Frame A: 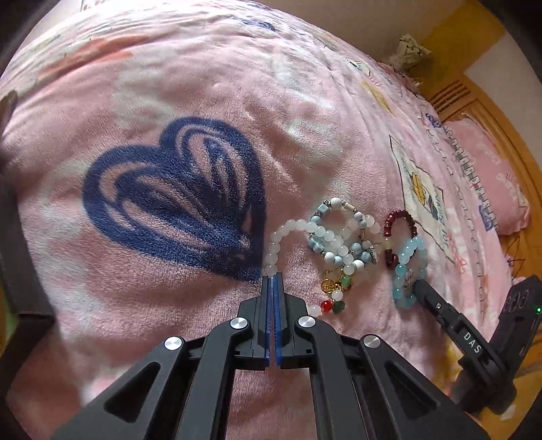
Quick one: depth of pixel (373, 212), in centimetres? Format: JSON {"result_cm": 17.5}
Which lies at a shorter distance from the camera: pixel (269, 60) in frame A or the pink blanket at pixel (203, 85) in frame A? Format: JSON {"result": "pink blanket at pixel (203, 85) in frame A"}
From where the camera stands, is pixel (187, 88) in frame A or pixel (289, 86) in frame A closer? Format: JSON {"result": "pixel (187, 88) in frame A"}
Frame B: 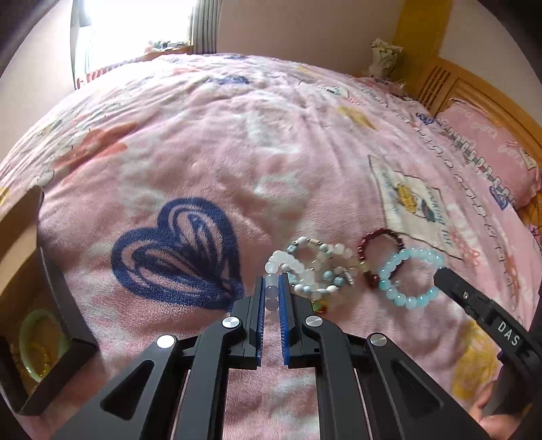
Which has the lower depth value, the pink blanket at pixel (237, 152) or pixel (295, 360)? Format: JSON {"result": "pixel (295, 360)"}
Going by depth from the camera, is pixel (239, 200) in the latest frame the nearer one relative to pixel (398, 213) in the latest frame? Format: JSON {"result": true}
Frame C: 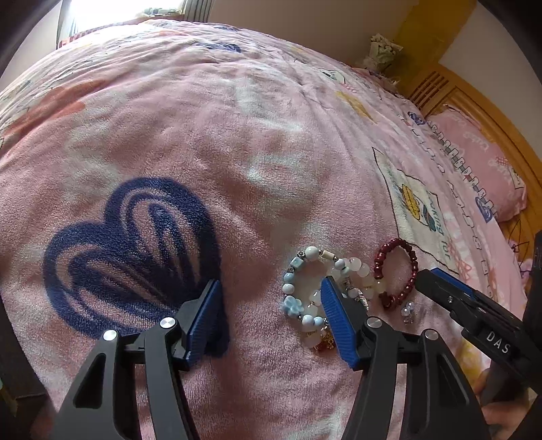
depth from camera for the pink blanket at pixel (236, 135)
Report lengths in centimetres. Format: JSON {"result_cm": 17.0}
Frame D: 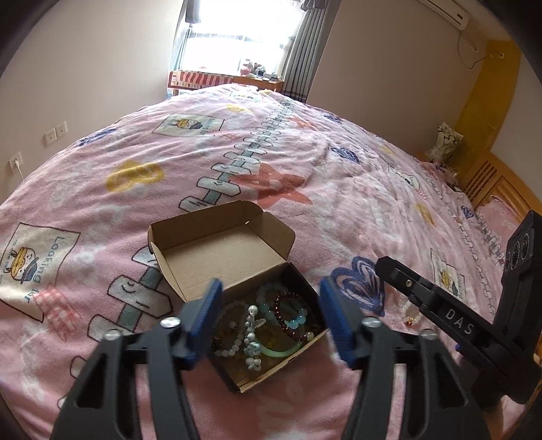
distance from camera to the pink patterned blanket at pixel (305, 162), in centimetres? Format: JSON {"result_cm": 55.5}
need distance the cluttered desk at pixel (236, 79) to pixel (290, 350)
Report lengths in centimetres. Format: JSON {"result_cm": 214.1}
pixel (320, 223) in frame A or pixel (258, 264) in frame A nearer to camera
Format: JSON {"result": "pixel (258, 264) in frame A"}
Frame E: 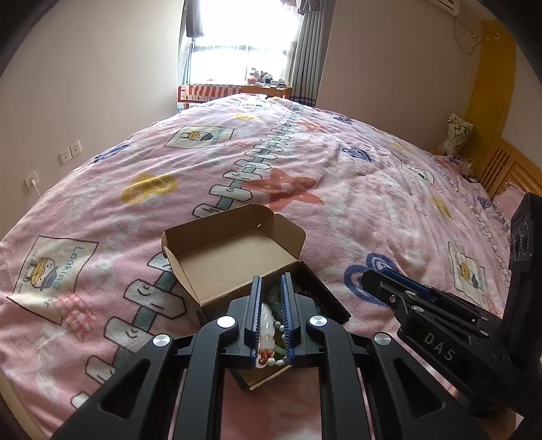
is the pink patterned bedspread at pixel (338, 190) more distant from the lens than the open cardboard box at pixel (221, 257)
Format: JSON {"result": true}
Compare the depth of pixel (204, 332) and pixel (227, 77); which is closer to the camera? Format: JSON {"result": "pixel (204, 332)"}
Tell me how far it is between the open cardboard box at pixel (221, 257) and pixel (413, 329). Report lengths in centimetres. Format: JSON {"result_cm": 24.5}
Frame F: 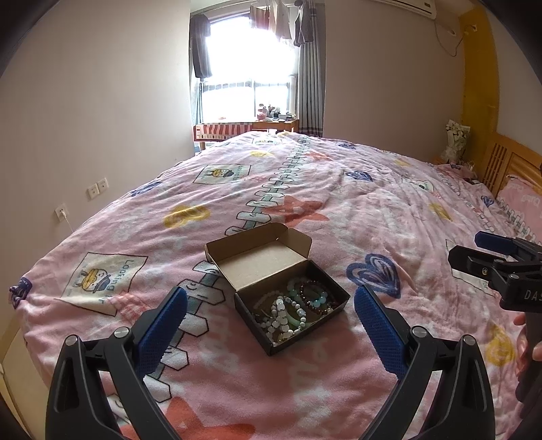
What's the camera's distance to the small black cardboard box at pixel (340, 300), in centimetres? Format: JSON {"result_cm": 31.5}
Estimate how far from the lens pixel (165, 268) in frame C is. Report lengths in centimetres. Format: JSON {"result_cm": 10.3}
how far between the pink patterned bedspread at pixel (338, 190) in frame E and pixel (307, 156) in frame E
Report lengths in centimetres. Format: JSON {"result_cm": 17.1}
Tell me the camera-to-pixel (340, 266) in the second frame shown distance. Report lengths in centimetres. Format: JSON {"result_cm": 18.8}
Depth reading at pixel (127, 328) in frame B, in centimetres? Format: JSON {"result_cm": 12.3}
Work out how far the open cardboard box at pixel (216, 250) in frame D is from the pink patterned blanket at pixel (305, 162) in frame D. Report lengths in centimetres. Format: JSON {"result_cm": 39.4}
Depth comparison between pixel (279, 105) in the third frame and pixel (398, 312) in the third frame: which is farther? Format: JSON {"result": "pixel (279, 105) in the third frame"}
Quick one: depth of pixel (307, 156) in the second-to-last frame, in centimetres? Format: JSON {"result_cm": 58.4}
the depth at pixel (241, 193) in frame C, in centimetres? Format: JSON {"result_cm": 14.2}
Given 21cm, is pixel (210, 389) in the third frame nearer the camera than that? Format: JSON {"result": true}
